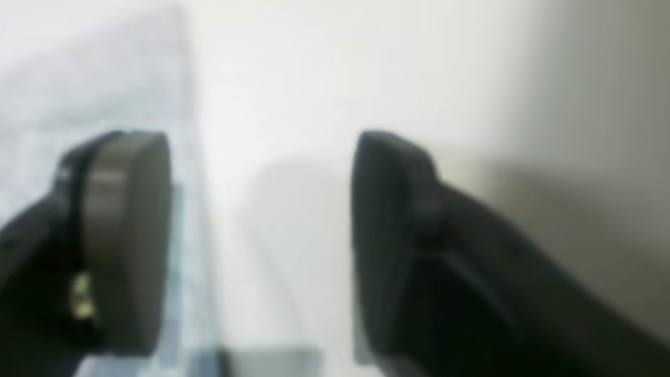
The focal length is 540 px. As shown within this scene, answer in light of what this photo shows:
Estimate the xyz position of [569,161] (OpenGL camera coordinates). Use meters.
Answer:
(0.041, 0.005, -0.103)

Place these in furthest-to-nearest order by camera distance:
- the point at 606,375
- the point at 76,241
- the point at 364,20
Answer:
the point at 364,20 > the point at 76,241 > the point at 606,375

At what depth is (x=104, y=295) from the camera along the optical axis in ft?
0.272

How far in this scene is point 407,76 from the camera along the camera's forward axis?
0.111 metres

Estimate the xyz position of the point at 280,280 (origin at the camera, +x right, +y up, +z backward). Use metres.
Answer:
(-0.013, -0.021, -0.120)

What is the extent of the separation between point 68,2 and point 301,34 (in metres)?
0.070

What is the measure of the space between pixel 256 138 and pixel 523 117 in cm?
5.5

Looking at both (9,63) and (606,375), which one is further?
(9,63)

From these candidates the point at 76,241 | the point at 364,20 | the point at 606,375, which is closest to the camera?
the point at 606,375

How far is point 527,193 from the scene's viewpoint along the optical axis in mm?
106

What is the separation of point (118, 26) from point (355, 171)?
7.5cm

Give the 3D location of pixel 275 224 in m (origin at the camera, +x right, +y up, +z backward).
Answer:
(-0.014, -0.008, -0.120)

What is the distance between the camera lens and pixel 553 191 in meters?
0.104

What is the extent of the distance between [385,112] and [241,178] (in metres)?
0.036

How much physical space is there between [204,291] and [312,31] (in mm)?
65

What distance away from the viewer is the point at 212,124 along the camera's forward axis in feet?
0.408

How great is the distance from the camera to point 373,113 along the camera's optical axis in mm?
114

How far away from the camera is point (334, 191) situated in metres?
0.116

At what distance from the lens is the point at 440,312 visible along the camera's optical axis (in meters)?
0.085

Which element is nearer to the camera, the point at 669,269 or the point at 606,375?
the point at 606,375

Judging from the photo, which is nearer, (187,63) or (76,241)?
(76,241)

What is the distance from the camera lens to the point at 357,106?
11.4cm
